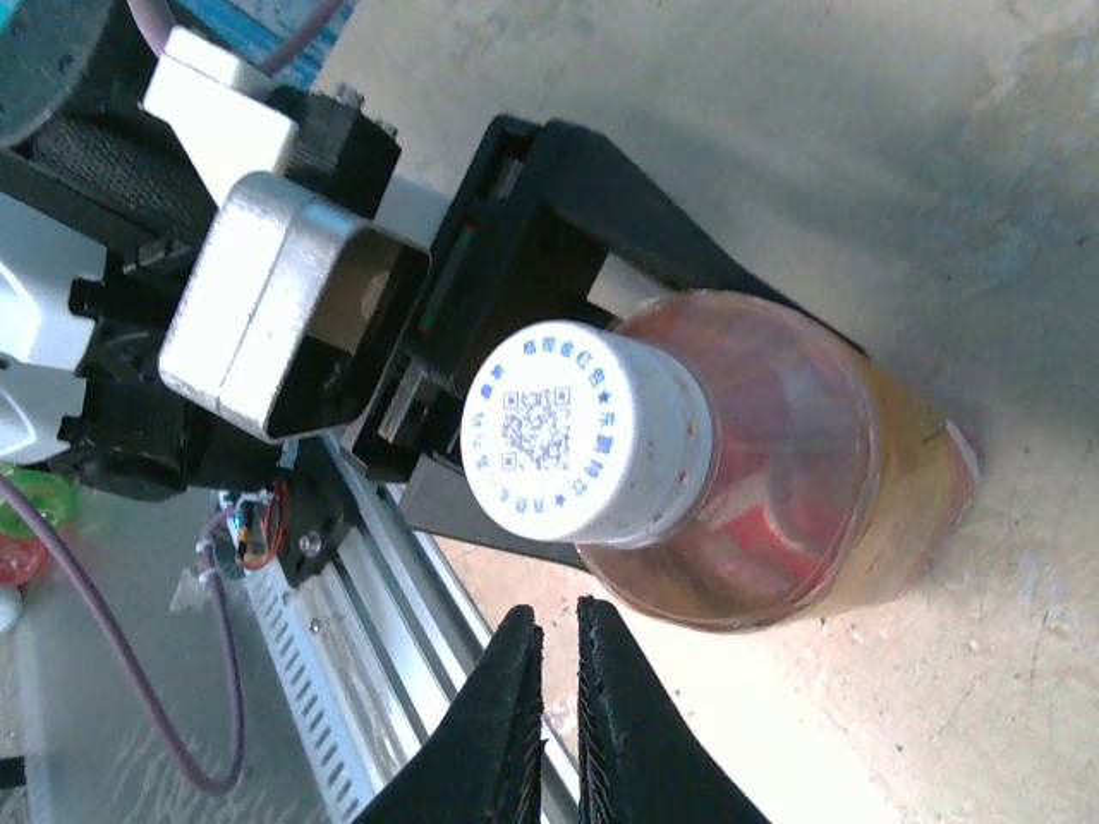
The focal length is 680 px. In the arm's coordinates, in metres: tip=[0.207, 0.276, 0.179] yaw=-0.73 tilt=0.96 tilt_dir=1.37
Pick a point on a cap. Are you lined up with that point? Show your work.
Cap: pixel (577, 428)
Where the gripper would land, going straight down: (862, 622)
Gap right in the image ≈ 0.013 m, after correcting for the viewing angle (in raw pixels, the point is left of the landing spot)
Gap up in the image ≈ 0.025 m
Image right, in the arm's axes = (cos(yaw), sin(yaw)) = (cos(-0.73), sin(-0.73)) = (0.745, -0.667)
Image up, in the arm's axes = (-sin(yaw), cos(yaw)) = (0.667, 0.745)
Move = gap right · image right + gap up · image up = 0.013 · (0.745, -0.667) + 0.025 · (0.667, 0.745) = (0.026, 0.010) m
Goal = tip + move = (0.207, 0.276) + (0.026, 0.010) = (0.233, 0.286) m
Length of the move = √(0.026² + 0.010²) = 0.028 m
Lined up (within 0.02 m)? 0.028 ≥ 0.02, so no
